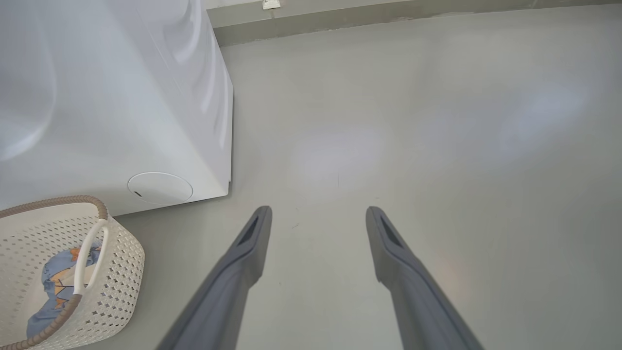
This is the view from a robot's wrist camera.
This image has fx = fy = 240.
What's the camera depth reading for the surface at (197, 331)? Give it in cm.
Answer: About 4.9 cm.
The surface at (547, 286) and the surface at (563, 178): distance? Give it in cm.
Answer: About 25.1 cm.
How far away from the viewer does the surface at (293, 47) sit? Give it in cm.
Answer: About 86.4 cm.
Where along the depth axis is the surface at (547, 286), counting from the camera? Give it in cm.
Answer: About 36.0 cm.
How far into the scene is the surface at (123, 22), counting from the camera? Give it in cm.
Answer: About 23.4 cm.
